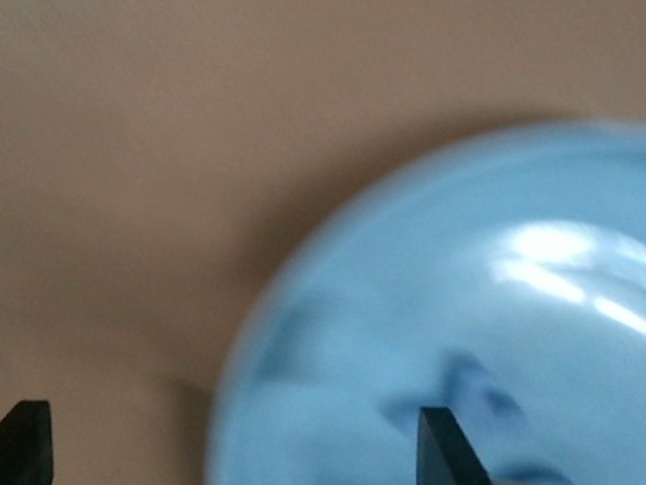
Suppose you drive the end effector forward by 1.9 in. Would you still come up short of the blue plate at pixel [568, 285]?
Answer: No
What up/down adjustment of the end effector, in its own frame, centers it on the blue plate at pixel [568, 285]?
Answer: Up 3.6 cm
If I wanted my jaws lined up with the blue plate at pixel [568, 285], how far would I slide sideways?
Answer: Right 9.6 cm
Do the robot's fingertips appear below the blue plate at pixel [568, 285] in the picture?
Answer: Yes
